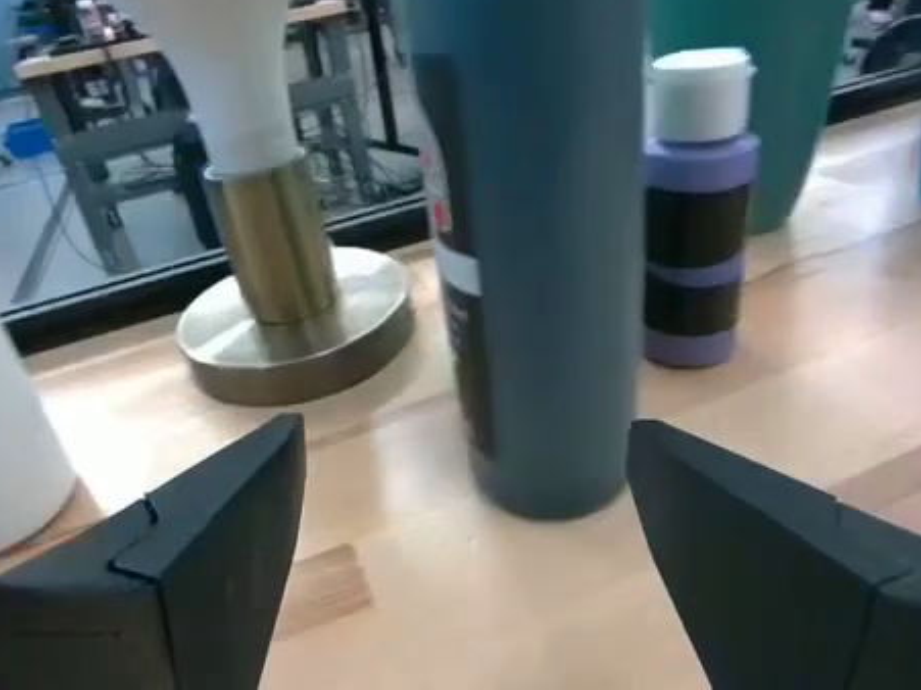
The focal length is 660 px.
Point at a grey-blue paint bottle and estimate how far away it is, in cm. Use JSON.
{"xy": [521, 29], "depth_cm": 11.9}
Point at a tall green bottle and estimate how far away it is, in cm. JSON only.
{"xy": [758, 3], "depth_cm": 24.7}
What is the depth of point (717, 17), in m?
0.254
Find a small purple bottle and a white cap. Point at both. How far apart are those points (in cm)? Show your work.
Small purple bottle: at (703, 150), depth ≈ 19.3 cm
White cap: at (699, 76), depth ≈ 18.3 cm
Gap in the image plane ≈ 1.9 cm
Depth gap = 19.3 - 18.3 = 1.0 cm
Distance = √(gap in the image plane² + depth gap²) = √(1.9² + 1.0²) = 2.1 cm
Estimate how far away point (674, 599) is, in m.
0.092
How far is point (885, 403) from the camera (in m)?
0.200
